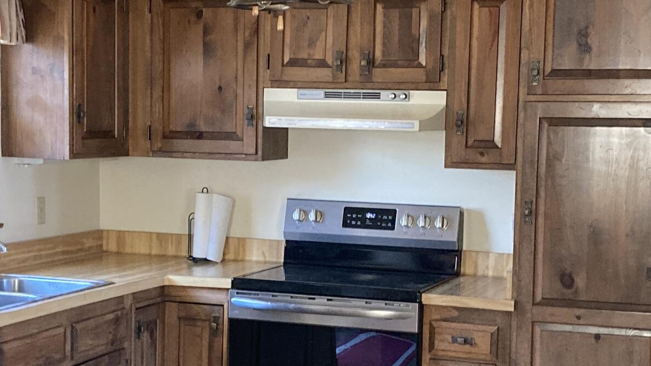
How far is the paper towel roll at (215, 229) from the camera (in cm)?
572.2
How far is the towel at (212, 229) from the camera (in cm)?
572.2
